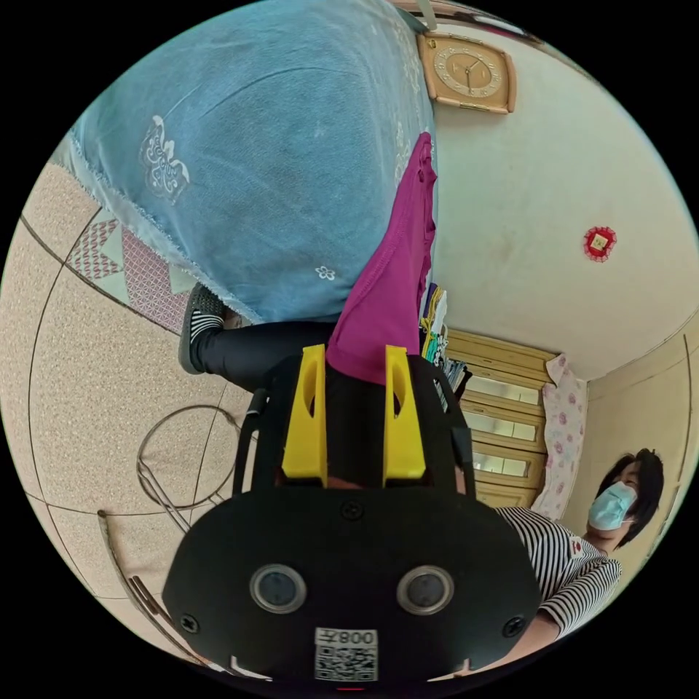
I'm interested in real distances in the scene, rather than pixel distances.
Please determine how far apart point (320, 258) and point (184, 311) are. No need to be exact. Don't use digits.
Fifty-nine centimetres
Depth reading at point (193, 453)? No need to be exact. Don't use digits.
Sixty-three centimetres
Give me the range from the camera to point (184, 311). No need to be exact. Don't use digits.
Fifty-two centimetres
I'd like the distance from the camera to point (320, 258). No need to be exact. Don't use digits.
Twenty-one centimetres
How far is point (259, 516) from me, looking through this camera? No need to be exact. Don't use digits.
Four centimetres
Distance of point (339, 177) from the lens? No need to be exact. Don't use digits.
Thirteen centimetres
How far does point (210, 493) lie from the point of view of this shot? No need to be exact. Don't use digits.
Seventy-one centimetres
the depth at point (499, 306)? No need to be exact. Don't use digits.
One hundred sixty-eight centimetres
